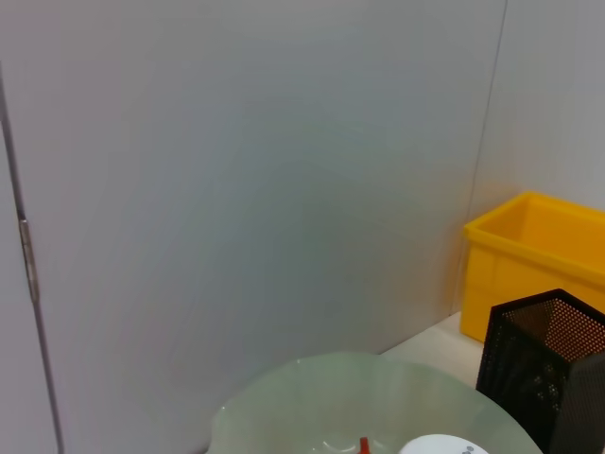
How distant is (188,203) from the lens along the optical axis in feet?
1.113

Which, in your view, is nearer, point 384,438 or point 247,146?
point 247,146

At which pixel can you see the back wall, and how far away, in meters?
(236, 170), 0.354 meters

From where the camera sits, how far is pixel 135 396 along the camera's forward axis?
0.365 metres

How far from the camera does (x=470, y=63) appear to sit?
477 millimetres

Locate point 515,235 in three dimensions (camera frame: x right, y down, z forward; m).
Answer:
(0.231, 0.006, 0.612)

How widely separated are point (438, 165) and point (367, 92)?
0.124 metres

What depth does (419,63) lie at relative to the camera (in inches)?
17.06

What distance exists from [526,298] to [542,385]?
0.073 meters

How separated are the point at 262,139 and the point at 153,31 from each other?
0.313ft

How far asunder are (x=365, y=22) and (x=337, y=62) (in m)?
0.034

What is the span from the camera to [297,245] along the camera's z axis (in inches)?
16.31

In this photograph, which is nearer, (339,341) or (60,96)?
(60,96)

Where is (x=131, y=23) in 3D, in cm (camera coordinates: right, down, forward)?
(-7.9, -10.0, 28.1)

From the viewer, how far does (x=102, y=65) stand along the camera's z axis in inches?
10.96

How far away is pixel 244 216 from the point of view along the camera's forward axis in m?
0.371

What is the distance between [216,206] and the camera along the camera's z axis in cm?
35.3
